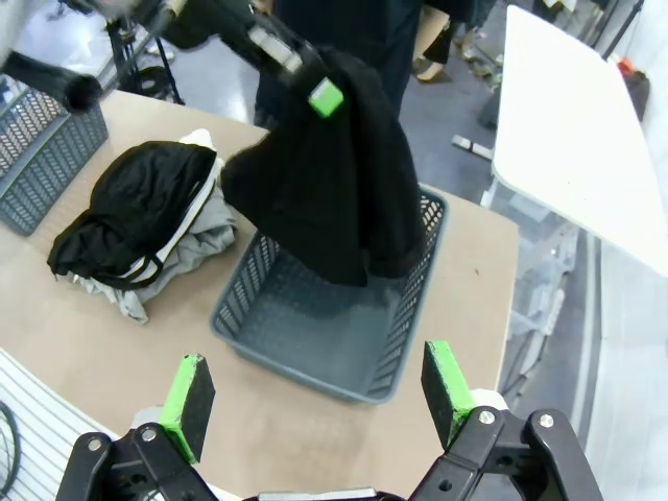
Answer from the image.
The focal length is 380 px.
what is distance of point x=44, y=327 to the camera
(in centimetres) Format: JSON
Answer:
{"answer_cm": 48.0}
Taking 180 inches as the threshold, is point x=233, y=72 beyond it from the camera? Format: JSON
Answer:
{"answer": false}
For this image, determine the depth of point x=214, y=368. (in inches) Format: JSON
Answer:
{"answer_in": 19.6}
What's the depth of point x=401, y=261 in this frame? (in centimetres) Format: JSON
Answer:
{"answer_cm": 43.2}
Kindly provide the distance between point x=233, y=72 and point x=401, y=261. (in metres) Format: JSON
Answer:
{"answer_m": 2.153}
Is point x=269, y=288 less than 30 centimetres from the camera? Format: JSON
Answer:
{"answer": false}
